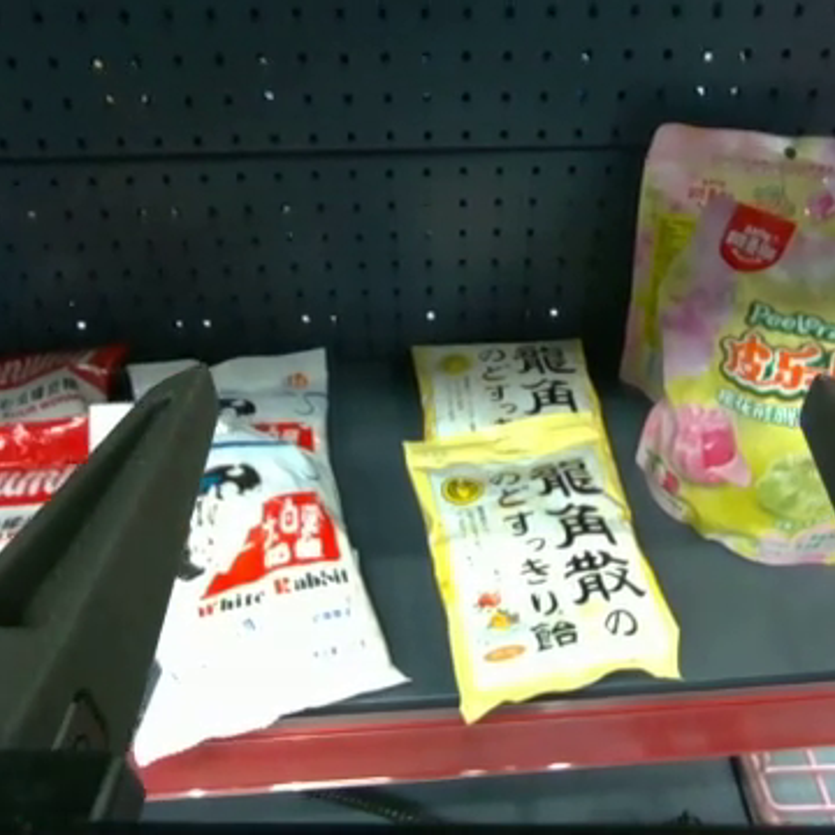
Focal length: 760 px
The real width of the yellow bag at [555, 604] is roughly 4.0 inches.
